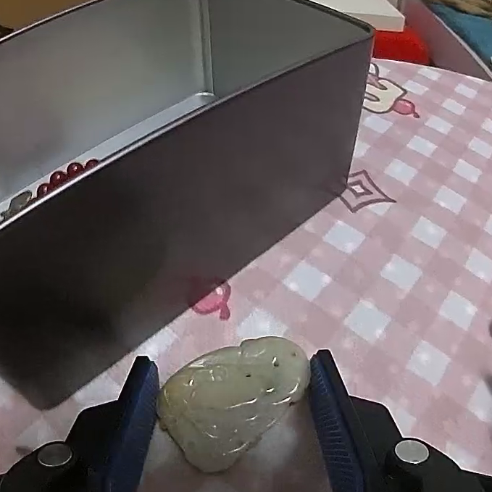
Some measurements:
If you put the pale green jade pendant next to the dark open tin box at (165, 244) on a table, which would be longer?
dark open tin box
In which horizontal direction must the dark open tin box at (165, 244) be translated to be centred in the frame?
right
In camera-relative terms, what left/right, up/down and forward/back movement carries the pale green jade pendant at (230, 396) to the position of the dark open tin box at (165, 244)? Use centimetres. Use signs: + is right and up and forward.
(-1.6, 4.0, -0.4)
